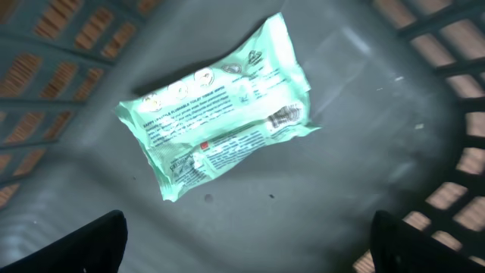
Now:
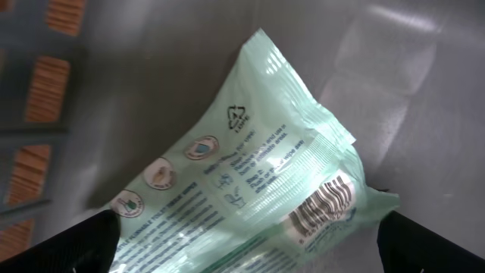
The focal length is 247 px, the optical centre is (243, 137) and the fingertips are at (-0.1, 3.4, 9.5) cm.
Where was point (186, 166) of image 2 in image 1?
[221, 76]
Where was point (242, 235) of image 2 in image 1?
[242, 120]
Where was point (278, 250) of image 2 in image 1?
[258, 132]
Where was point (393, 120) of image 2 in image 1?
[333, 92]
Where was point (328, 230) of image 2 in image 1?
[285, 129]
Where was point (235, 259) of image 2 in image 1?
[233, 134]
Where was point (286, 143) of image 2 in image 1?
[277, 78]
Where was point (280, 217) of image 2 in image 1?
[264, 115]
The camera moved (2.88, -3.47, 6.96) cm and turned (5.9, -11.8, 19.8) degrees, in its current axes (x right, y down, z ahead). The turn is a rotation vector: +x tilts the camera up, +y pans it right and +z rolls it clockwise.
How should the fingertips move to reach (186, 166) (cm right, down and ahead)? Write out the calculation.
Match in image 1: (221, 76)
Lens distortion: small
Corrected for the turn = (221, 76) rotated by (-5.9, 11.8, -19.8) degrees = (256, 104)
Parallax in x = 256 - 186 = 70 px
Pixels from centre = 256 - 243 = 13 px
Depth = (focal length × move right - pixels from centre × move ahead) / parallax = (247 × 2.88 - 13 × 6.96) / 70 = (711.36 - 90.48) / 70 = 620.88 / 70 = 8.9 cm
Right of the camera = (x - centre x) × depth / focal length = (186 - 243) × 8.9 / 247 = -2.1 cm
Down from the camera = (y - centre y) × depth / focal length = (166 - 137) × 8.9 / 247 = 1.0 cm
From the fingertips = (right, down, depth) - fingertips = (-2.1, 1.0, 8.9) - (-0.1, 3.4, 9.5) = (-2.0, -2.4, -0.6) cm
Is that point where the fingertips would close? no
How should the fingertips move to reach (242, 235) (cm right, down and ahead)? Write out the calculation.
Match in image 1: (242, 120)
Lens distortion: small
Corrected for the turn = (242, 120) rotated by (-5.9, 11.8, -19.8) degrees = (291, 137)
Parallax in y = 137 - 235 = -98 px
Pixels from centre = 137 - 137 = 0 px
Depth = (focal length × move down - pixels from centre × move ahead) / parallax = (247 × (-3.47) - 0 × 6.96) / (-98) = (-857.09 - 0) / (-98) = -857.09 / (-98) = 8.7 cm
Right of the camera = (x - centre x) × depth / focal length = (242 - 243) × 8.7 / 247 = 0.0 cm
Down from the camera = (y - centre y) × depth / focal length = (235 - 137) × 8.7 / 247 = 3.5 cm
From the fingertips = (right, down, depth) - fingertips = (0.0, 3.5, 8.7) - (-0.1, 3.4, 9.5) = (0.1, 0.1, -0.8) cm
Is that point where the fingertips would close? yes
